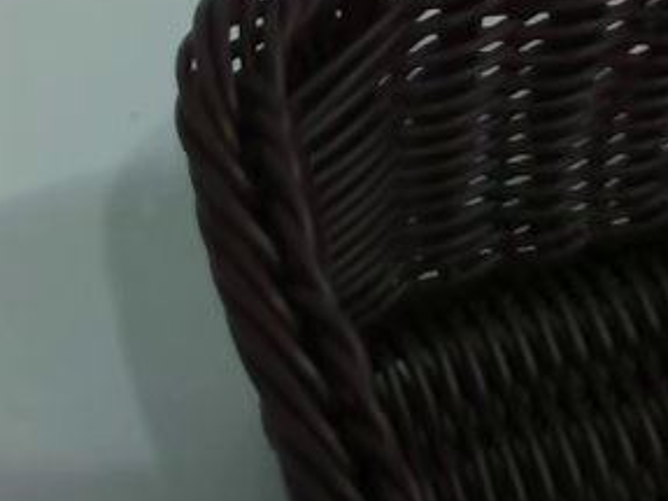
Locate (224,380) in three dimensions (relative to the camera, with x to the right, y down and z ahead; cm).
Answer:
(-2.9, 3.5, 37.4)

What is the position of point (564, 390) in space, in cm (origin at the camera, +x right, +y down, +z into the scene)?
(5.8, 3.5, 36.8)

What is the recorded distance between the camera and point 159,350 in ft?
1.23

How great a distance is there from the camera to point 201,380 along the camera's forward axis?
1.225ft

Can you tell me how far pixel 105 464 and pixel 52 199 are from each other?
0.08 m

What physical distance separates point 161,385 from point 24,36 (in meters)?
0.12

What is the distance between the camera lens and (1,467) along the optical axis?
0.36m

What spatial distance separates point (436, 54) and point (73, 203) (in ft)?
0.41

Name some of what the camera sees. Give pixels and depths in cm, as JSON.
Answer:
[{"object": "basket", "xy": [562, 404], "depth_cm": 36.7}]

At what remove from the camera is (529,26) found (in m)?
0.32

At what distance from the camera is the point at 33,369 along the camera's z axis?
1.213 ft

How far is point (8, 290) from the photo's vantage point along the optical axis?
0.38 m

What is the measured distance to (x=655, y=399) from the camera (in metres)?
0.37

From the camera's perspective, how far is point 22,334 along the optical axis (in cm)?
37.4

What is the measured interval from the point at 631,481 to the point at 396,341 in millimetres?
66
